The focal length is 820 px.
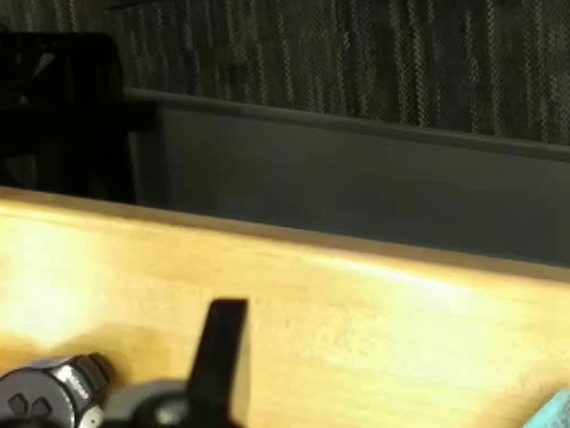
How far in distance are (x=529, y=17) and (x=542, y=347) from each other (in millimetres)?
992

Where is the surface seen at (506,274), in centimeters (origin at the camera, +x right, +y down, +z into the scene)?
(9.9, 2.7, 36.0)

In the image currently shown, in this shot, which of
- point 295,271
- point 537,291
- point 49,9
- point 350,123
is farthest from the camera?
point 49,9

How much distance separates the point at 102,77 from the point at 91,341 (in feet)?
3.698

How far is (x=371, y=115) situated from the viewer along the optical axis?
1.349 metres

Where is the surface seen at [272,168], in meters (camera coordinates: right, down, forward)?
(-0.020, -0.079, 1.421)

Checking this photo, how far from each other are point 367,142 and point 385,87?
0.312 feet

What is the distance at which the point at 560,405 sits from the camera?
0.334 metres

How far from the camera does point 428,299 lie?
0.366 m

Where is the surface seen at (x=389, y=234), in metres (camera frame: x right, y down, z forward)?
(0.176, 0.034, 1.359)

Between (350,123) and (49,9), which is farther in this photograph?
(49,9)

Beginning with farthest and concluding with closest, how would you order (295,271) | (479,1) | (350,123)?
1. (350,123)
2. (479,1)
3. (295,271)

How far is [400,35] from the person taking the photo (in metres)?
1.316

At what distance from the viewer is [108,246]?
419 millimetres

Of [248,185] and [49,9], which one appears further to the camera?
[49,9]

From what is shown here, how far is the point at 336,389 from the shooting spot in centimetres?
38.7

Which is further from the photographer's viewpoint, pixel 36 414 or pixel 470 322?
pixel 36 414

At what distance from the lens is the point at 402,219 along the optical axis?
1349 mm

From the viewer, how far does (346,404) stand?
0.386 m

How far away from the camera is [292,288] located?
388 millimetres

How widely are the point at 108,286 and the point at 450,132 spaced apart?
96.5 centimetres

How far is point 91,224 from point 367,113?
97.5cm

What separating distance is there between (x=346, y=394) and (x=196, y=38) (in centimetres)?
115.1
